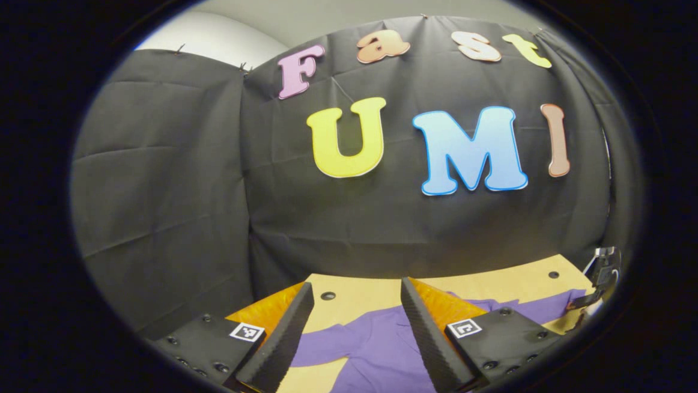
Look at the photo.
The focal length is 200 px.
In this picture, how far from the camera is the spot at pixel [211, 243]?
78.4 cm.
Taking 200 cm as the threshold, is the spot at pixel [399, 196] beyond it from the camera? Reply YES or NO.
NO.
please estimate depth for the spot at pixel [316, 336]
Somewhere near 41.6 cm.
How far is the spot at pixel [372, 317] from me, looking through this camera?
About 47.6 cm from the camera.
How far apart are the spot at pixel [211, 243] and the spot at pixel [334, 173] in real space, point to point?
About 75.9 cm apart.
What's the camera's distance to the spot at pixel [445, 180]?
Close to 59.6 cm.
